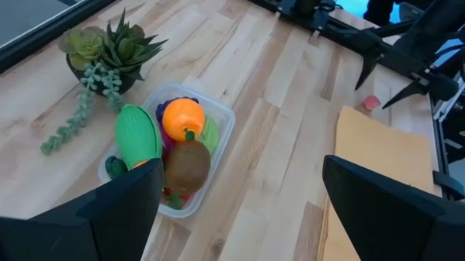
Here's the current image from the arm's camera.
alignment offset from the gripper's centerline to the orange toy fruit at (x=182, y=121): left: 2.1 inches, down: 1.7 inches
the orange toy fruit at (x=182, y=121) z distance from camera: 11.7 inches
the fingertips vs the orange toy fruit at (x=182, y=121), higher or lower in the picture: lower
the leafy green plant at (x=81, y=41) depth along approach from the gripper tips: 10.2 inches
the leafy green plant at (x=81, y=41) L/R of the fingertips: left
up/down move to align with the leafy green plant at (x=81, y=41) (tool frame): up: 1.8 inches
